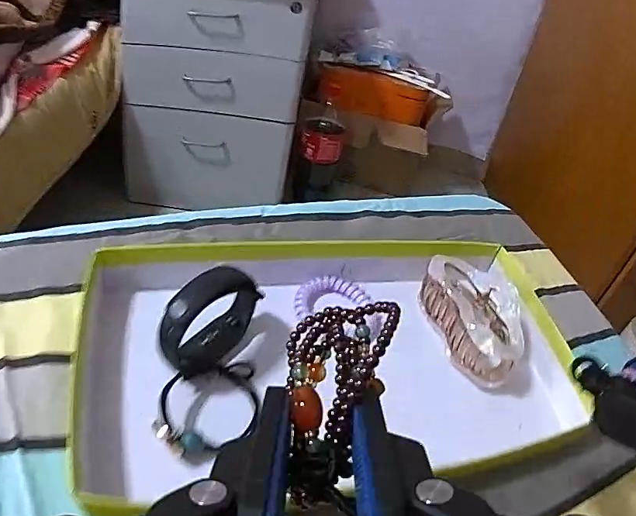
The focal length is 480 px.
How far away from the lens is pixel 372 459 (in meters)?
0.088

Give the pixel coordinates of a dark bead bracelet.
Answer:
(340, 356)

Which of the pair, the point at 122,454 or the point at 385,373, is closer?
the point at 122,454

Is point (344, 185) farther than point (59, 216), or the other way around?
point (344, 185)

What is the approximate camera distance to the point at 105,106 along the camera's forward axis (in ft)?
2.888

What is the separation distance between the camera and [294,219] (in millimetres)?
358

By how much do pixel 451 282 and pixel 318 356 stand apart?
0.602 ft

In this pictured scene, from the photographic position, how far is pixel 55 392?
21.6 cm

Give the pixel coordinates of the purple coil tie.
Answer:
(329, 290)

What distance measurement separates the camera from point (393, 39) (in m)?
1.260

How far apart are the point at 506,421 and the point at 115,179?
1138 mm

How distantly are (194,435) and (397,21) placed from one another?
1306 millimetres

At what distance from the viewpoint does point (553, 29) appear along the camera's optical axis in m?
1.049

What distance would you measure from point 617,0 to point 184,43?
891 mm

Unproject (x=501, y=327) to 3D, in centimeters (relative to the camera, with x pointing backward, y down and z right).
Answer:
(-26.5, 4.0, 10.8)

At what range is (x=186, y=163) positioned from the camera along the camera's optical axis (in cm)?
104.3

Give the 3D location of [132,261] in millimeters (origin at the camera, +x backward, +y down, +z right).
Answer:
(-265, 1, -109)

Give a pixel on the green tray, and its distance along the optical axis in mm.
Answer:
[77, 387], 194 mm

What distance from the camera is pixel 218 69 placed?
89.2 cm

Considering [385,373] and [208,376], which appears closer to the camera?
[208,376]
